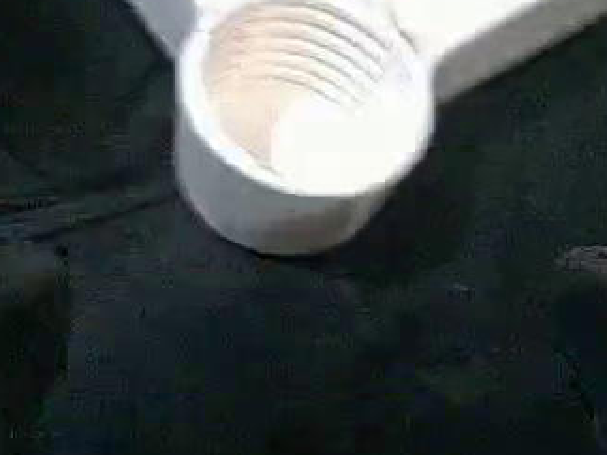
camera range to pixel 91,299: 15.9 cm
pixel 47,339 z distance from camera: 8.9 cm
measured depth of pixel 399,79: 16.8 cm
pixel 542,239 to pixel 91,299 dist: 11.2 cm
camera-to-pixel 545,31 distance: 21.8 cm
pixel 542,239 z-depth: 19.2 cm
